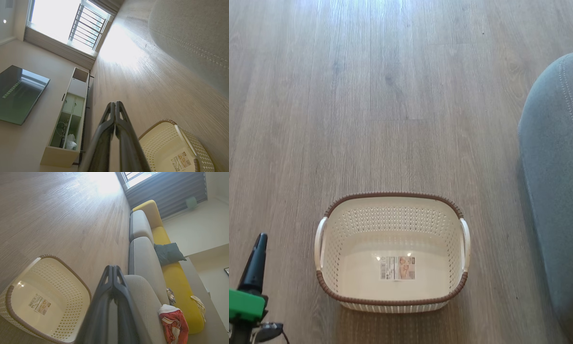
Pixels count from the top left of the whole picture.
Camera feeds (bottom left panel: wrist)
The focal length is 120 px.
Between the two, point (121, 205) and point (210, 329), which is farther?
point (121, 205)

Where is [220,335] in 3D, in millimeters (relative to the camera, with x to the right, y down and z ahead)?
(1165, 857, 1223)

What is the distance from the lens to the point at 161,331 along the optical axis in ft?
1.929

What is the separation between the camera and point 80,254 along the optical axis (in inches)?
31.40

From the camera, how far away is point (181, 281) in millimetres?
1598

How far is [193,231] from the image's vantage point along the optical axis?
2511mm

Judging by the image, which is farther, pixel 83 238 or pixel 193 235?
pixel 193 235

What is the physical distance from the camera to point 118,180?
116.25 inches

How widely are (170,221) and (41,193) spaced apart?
130.69 inches

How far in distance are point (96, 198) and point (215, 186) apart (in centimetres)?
327.1

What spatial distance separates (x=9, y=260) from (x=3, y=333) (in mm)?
241

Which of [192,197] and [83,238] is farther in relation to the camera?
[192,197]

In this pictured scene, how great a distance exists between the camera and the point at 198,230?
8.060 ft

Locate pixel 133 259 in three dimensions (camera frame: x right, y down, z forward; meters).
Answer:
(0.247, 0.017, 1.530)

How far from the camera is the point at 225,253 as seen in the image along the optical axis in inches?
78.37

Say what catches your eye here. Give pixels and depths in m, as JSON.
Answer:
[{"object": "seat", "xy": [145, 301], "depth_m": 0.617}, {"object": "dark cushion", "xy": [169, 253], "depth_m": 1.897}, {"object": "basket", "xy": [69, 306], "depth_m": 0.557}]

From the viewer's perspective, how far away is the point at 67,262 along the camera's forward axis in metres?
0.665

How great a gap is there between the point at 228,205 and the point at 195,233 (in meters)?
1.070
